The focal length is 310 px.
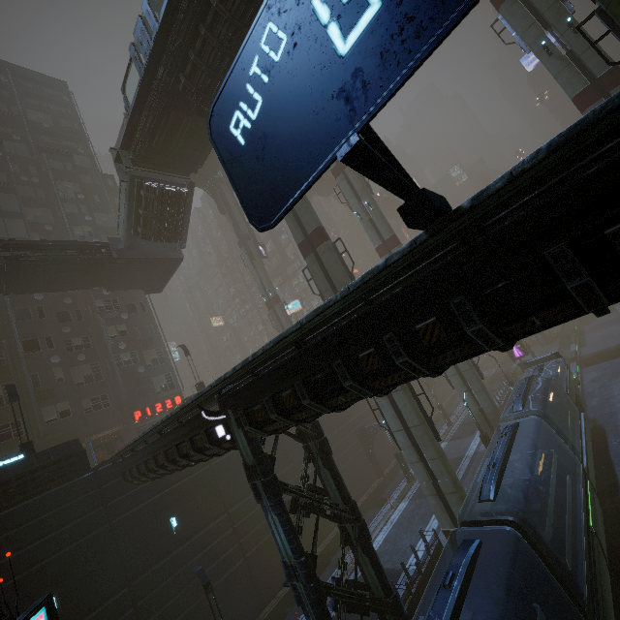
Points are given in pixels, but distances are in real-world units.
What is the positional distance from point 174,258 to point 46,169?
2088cm

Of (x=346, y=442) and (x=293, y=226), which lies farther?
(x=346, y=442)

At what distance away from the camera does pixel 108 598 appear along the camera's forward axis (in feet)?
50.6

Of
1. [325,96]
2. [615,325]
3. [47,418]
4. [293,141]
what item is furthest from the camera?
[615,325]

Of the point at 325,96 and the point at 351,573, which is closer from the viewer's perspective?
the point at 325,96

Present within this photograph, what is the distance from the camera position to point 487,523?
9.96m

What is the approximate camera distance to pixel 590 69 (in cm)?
1789

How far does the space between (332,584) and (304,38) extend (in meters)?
13.5

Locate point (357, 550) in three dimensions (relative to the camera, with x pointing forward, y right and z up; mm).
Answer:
(10820, 1674, -8403)

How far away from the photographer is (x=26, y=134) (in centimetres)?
3562

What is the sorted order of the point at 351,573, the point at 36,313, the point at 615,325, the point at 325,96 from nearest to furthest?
the point at 325,96
the point at 351,573
the point at 36,313
the point at 615,325

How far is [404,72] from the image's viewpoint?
103 inches

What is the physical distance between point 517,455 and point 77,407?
31.4m

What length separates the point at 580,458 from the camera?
49.9ft

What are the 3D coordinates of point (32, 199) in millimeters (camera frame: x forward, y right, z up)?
(32688, -29266, 11696)

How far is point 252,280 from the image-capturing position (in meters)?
65.5

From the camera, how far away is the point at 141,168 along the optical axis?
2264 cm

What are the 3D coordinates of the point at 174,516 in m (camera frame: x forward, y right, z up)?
(18.44, -8.04, -12.30)

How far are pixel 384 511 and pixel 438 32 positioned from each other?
2801cm

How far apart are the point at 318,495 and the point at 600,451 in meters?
21.5

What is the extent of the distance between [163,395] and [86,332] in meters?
9.50

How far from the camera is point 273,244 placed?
202 feet
